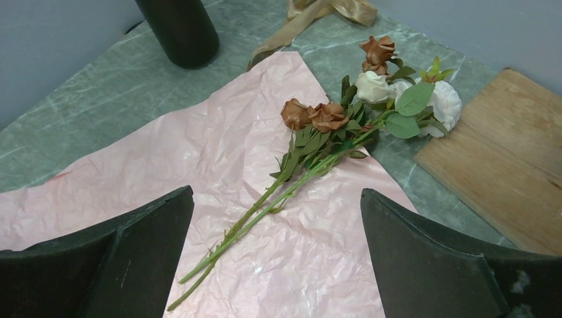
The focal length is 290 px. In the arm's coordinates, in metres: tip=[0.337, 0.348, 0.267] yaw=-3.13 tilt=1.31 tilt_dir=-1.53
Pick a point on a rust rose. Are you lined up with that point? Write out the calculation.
Rust rose: at (329, 118)
Spot straight below the gripper: (304, 252)
Gap right in the image: about 0.039 m
Gap up in the image: about 0.154 m
Image right, in the arm's axes = (cos(yaw), sin(yaw)) = (cos(-3.13), sin(-3.13)) = (-1.000, -0.012)
Image up, in the arm's axes = (-sin(yaw), cos(yaw)) = (0.012, -1.000)
Move = gap right * image right + gap up * image up = 0.039 * (-1.000, -0.012) + 0.154 * (0.012, -1.000) = (-0.037, -0.154) m
Target = tip + move = (0.337, 0.348) + (-0.037, -0.154) = (0.300, 0.194) m
Length of the move = sqrt((-0.037)^2 + (-0.154)^2) = 0.158 m
Lined up (within 0.02 m)? 0.158 >= 0.02, so no
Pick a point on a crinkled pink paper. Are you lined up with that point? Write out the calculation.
Crinkled pink paper: at (295, 271)
Spot straight below the gripper: (304, 252)
Gap right in the image: about -0.012 m
Gap up in the image: about -0.022 m
Image right, in the arm's axes = (cos(yaw), sin(yaw)) = (cos(-3.13), sin(-3.13)) = (-1.000, -0.012)
Image up, in the arm's axes = (-sin(yaw), cos(yaw)) = (0.012, -1.000)
Move = gap right * image right + gap up * image up = -0.012 * (-1.000, -0.012) + (-0.022) * (0.012, -1.000) = (0.012, 0.022) m
Target = tip + move = (0.337, 0.348) + (0.012, 0.022) = (0.349, 0.370) m
Length of the move = sqrt(0.012^2 + 0.022^2) = 0.025 m
Lined up (within 0.02 m)? 0.025 >= 0.02, so no
